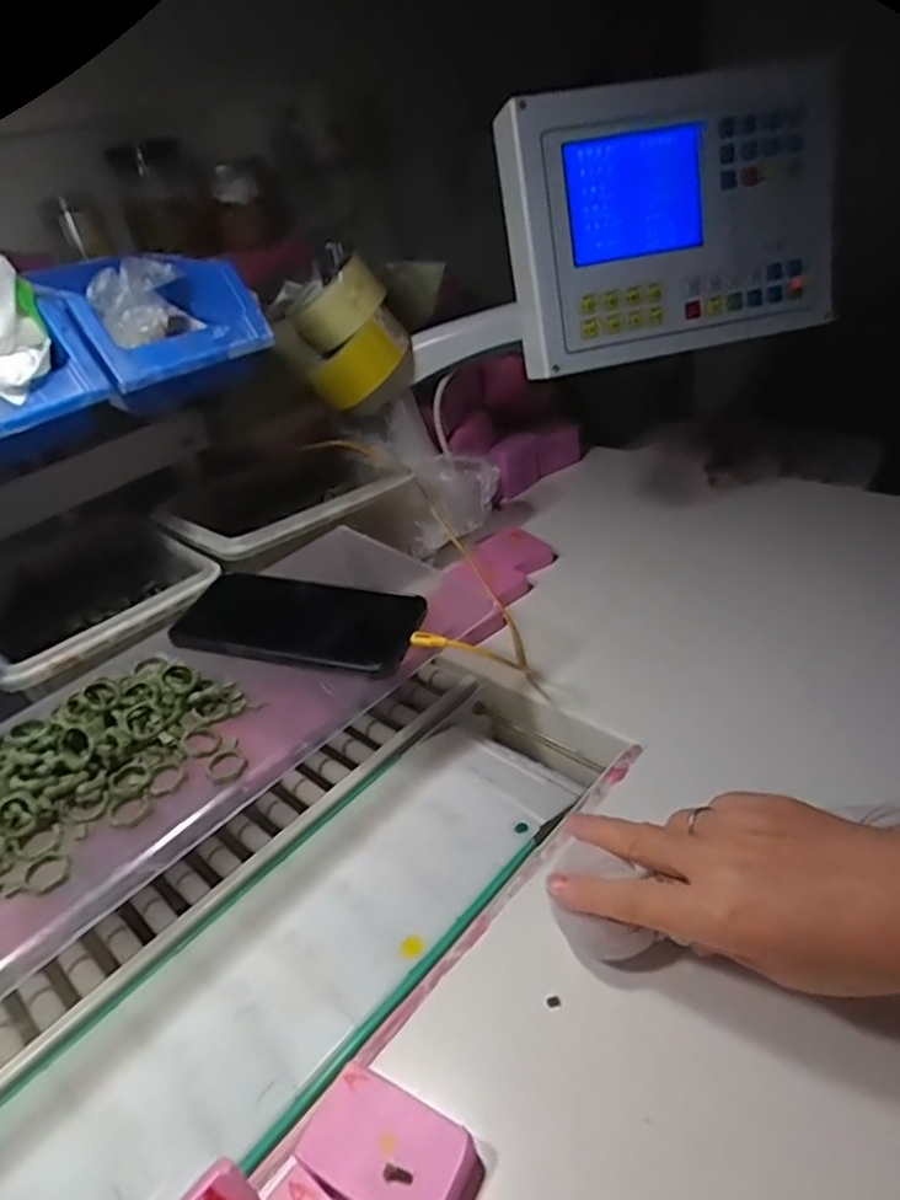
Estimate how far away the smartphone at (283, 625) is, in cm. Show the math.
Opposite edges: (183, 614), (410, 644)
Physical span across the view: about 15.4 cm
Apparent span = sqrt((410 - 183)^2 + (644 - 614)^2) = 229 px
Focal length: about 720 px
Distance = focal length * physical span / apparent span = 720 * 15.4 / 229 = 48.4 cm
